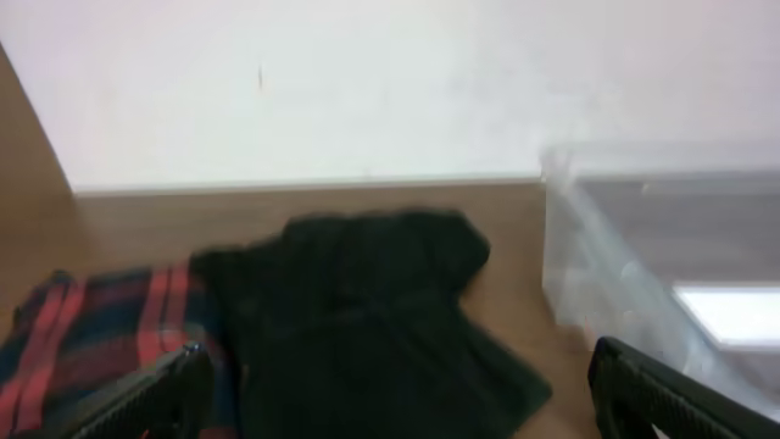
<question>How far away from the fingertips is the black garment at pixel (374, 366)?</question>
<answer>The distance separating the black garment from the fingertips is 17.4 centimetres.</answer>
